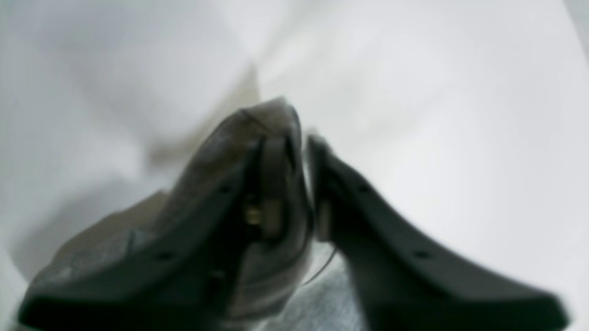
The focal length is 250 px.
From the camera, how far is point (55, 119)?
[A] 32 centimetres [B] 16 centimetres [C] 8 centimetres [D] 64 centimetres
B
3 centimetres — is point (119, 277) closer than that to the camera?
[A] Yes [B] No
B
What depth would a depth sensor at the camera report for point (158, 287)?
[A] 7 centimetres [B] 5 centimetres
B
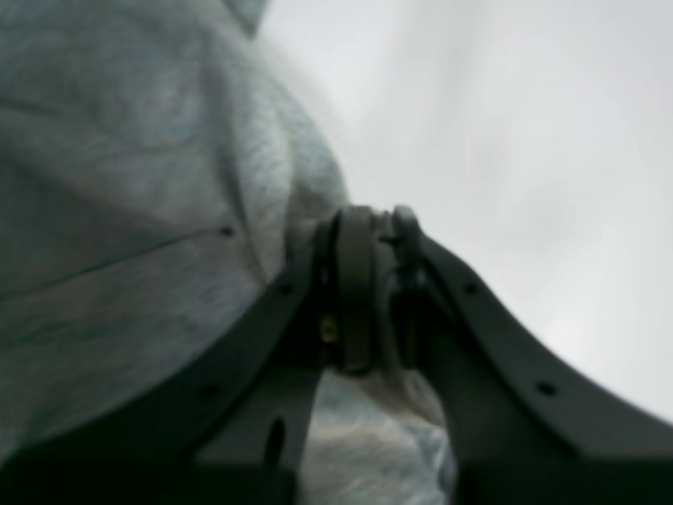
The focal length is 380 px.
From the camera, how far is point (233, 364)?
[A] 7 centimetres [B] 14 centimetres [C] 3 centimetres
A
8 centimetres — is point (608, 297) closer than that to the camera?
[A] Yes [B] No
B
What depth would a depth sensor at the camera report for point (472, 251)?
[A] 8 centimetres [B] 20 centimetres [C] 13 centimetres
B
